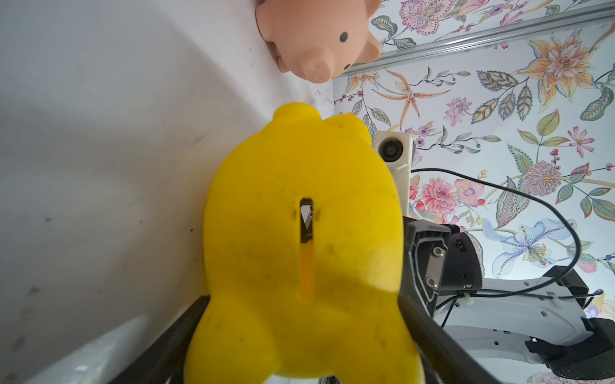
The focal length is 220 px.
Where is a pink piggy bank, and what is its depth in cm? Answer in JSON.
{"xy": [319, 32], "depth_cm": 18.1}
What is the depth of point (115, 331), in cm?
7.3
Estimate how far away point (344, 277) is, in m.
0.075
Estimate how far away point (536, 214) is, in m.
0.674
